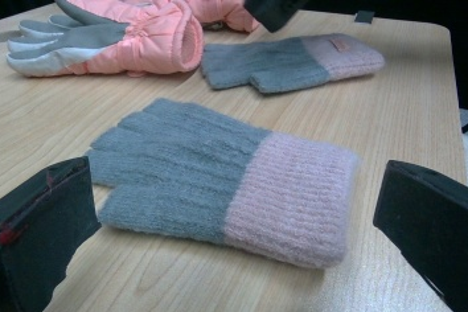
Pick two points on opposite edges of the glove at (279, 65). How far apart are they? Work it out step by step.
Real span ≈ 15.9 cm
Edge pixels: (203, 71), (382, 57)
Apparent span = √((382 - 203)² + (71 - 57)²) = 180 px
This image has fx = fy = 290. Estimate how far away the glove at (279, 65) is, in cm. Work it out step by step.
Depth = focal length × real span / apparent span = 290 × 15.9 / 180 = 25.6 cm
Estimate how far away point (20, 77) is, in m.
0.29
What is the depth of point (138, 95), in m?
0.25
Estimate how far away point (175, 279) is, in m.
0.13
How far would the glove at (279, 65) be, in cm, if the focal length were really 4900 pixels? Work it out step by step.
Depth = focal length × real span / apparent span = 4900 × 15.9 / 180 = 432.8 cm
